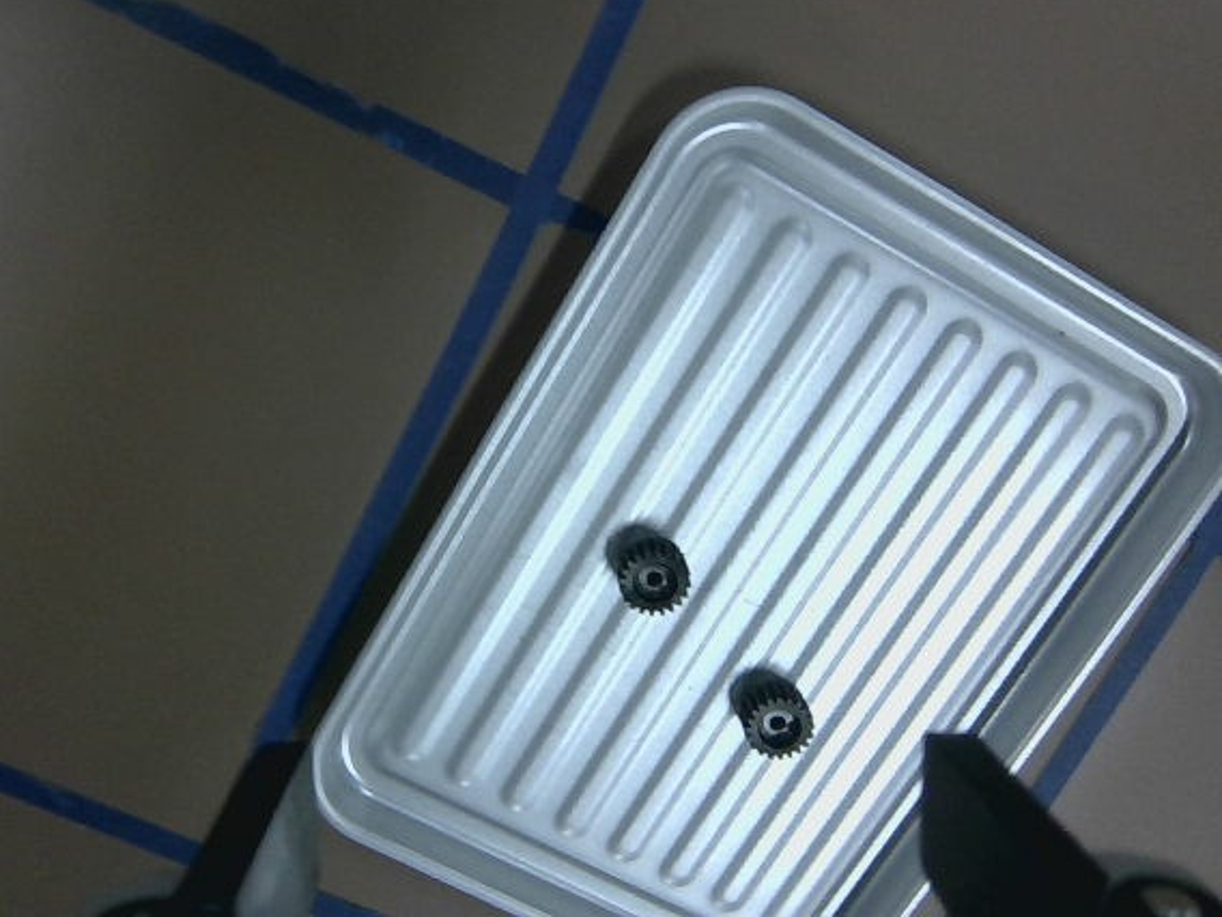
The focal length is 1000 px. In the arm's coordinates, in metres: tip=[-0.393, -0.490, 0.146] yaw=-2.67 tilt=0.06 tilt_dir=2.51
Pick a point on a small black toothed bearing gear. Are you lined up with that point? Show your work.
Small black toothed bearing gear: pixel (650, 567)
Going straight down, the gripper lands at: (564, 511)
Offset right in the image ≈ 0.025 m
Offset up in the image ≈ -0.015 m
Image right, in the arm's axes = (cos(yaw), sin(yaw)) = (cos(-2.67), sin(-2.67)) = (-0.891, -0.454)
Image up, in the arm's axes = (-sin(yaw), cos(yaw)) = (0.454, -0.891)
Move = offset right × image right + offset up × image up = 0.025 × (-0.891, -0.454) + (-0.015) × (0.454, -0.891) = (-0.029, 0.002) m
New position = tip + move = (-0.393, -0.490) + (-0.029, 0.002) = (-0.422, -0.488) m
Distance to move = √((-0.029)² + 0.002²) = 0.029 m
Lined up (within 0.02 m)? 0.029 ≥ 0.02, so no
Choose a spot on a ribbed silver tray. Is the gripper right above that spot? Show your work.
Ribbed silver tray: pixel (924, 455)
Going straight down, the gripper lands at: (564, 511)
Offset right in the image ≈ 0.109 m
Offset up in the image ≈ 0.015 m
Image right, in the arm's axes = (cos(yaw), sin(yaw)) = (cos(-2.67), sin(-2.67)) = (-0.891, -0.454)
Image up, in the arm's axes = (-sin(yaw), cos(yaw)) = (0.454, -0.891)
Move = offset right × image right + offset up × image up = 0.109 × (-0.891, -0.454) + 0.015 × (0.454, -0.891) = (-0.090, -0.063) m
New position = tip + move = (-0.393, -0.490) + (-0.090, -0.063) = (-0.483, -0.553) m
Distance to move = √((-0.090)² + (-0.063)²) = 0.110 m
Lined up (within 0.02 m)? 0.110 ≥ 0.02, so no
